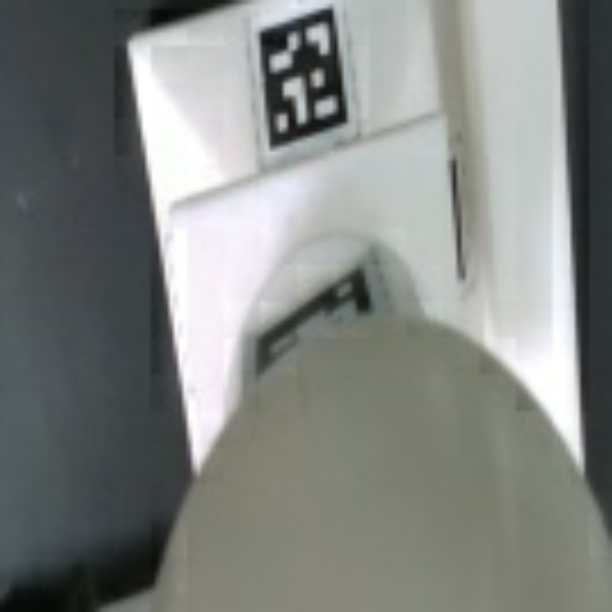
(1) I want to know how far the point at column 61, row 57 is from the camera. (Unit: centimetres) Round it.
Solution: 20 cm
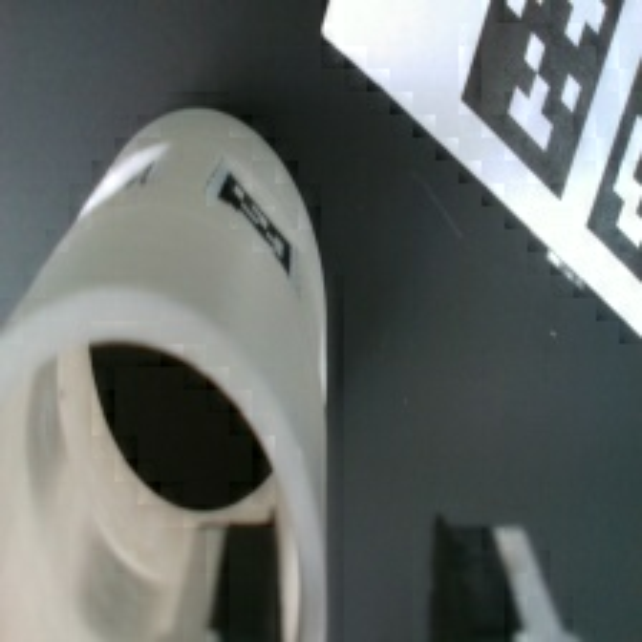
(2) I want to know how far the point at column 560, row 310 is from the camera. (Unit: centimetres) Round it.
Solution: 18 cm
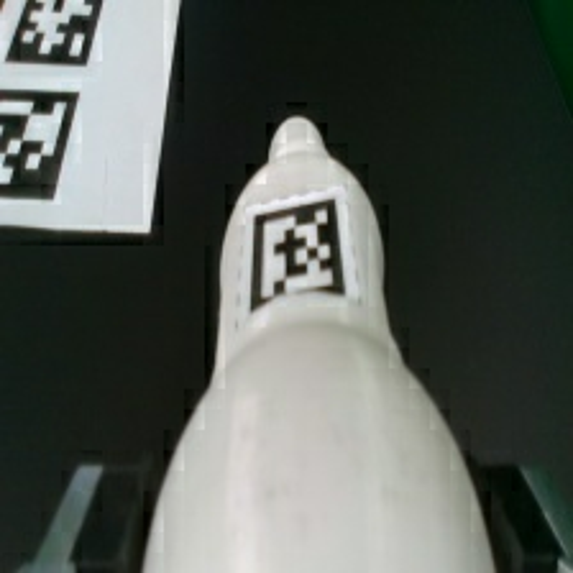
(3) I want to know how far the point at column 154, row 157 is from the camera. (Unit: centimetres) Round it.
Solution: 22 cm
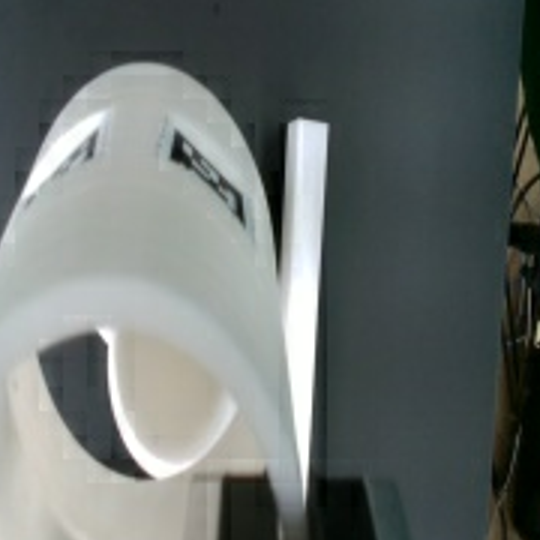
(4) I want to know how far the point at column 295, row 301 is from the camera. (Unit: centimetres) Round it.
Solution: 31 cm
